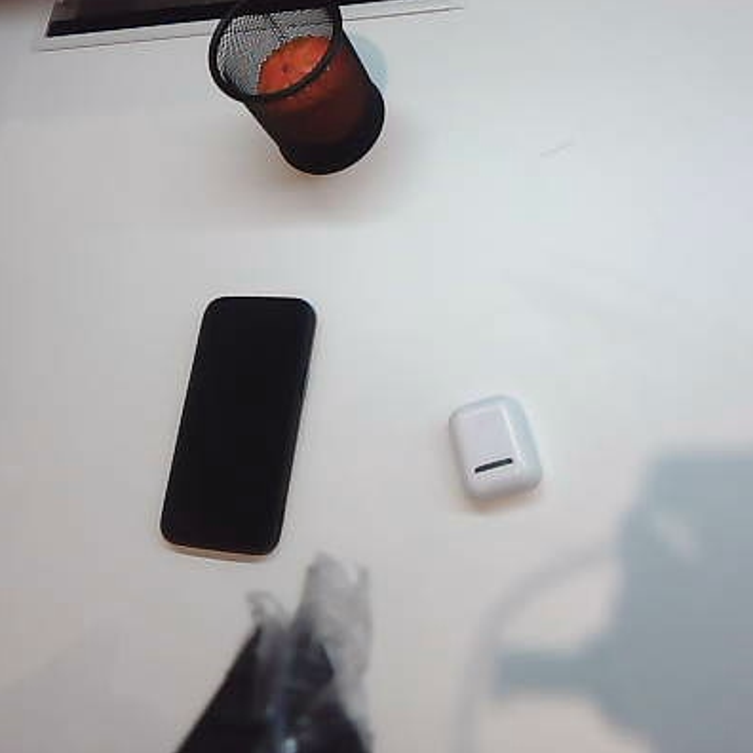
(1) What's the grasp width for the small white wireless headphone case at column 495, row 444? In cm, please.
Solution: 4.3
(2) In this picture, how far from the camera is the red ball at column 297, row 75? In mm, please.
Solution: 557
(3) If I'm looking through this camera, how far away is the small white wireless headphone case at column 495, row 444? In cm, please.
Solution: 47.8
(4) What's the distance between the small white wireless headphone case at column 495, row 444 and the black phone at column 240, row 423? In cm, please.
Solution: 16.8
